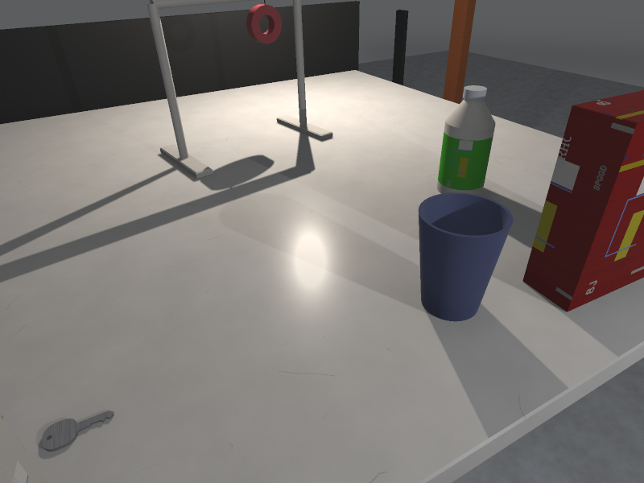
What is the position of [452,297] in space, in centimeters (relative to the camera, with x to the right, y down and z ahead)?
(12.5, 5.4, 42.0)

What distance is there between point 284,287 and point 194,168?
360 millimetres

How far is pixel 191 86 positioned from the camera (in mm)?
1199

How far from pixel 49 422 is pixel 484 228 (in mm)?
423

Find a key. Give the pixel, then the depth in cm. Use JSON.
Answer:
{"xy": [68, 431], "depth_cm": 34.5}

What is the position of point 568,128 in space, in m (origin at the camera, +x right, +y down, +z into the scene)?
(0.221, -0.101, 0.392)

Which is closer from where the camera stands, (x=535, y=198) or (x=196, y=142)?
(x=535, y=198)

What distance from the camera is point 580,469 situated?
1.117 m

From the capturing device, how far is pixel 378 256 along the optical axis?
21.22 inches

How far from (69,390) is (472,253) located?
0.371 metres

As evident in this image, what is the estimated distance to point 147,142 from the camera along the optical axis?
35.40 inches

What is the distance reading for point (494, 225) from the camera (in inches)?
16.74

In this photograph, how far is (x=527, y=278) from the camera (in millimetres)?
482

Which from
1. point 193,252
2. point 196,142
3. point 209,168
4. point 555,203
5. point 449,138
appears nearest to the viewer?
point 555,203

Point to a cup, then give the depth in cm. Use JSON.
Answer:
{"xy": [459, 256], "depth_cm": 38.7}

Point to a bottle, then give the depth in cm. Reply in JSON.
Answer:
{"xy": [466, 145], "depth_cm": 61.2}

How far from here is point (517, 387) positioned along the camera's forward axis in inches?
14.64

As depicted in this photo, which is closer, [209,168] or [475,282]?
[475,282]

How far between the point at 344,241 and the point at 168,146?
1.510ft

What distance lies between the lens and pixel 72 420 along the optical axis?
353 mm
